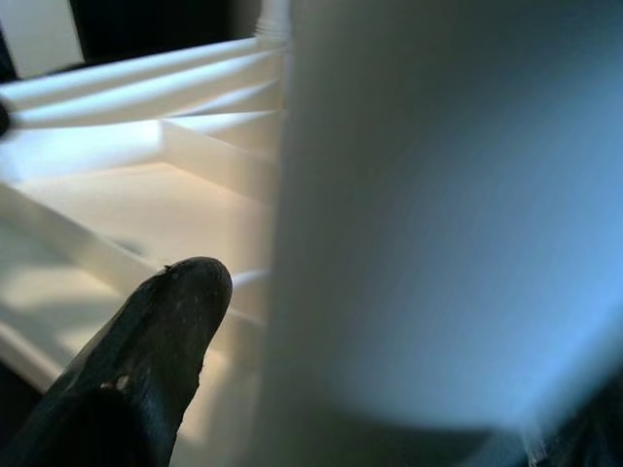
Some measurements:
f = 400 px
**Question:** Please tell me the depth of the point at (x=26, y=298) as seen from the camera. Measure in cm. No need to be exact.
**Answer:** about 18 cm

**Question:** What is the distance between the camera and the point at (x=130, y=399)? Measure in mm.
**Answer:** about 58 mm

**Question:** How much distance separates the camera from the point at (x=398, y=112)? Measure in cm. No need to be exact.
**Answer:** about 4 cm

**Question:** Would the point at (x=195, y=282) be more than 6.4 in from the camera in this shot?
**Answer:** no

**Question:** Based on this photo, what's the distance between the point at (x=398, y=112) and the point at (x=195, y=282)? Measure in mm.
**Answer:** about 59 mm

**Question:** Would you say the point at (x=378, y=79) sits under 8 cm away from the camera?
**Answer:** yes

